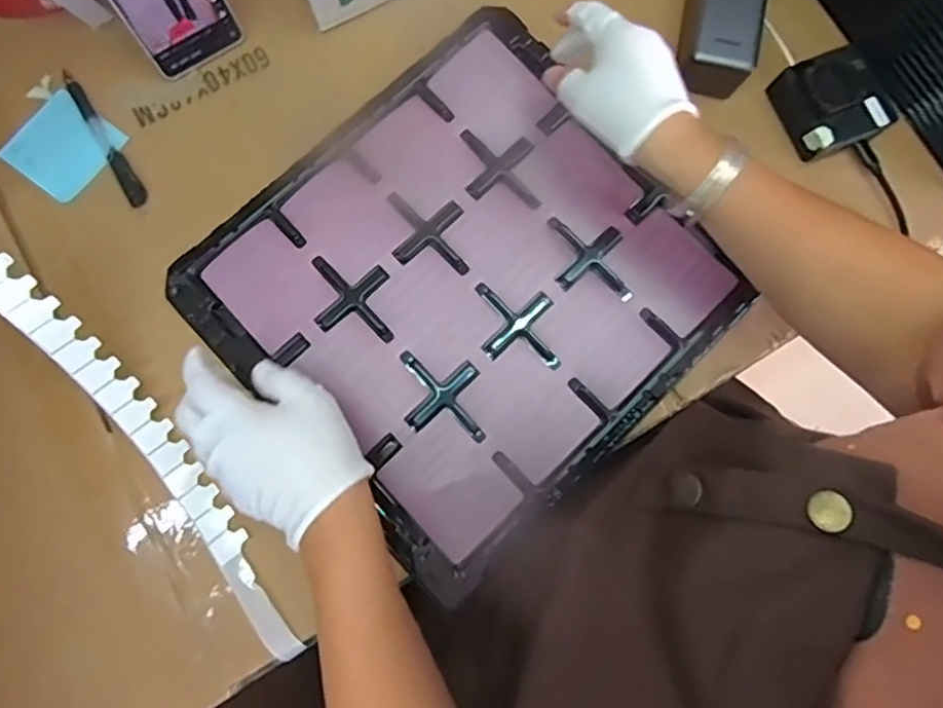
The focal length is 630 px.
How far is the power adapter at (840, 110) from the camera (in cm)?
52.5
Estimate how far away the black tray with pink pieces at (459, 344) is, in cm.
50.5
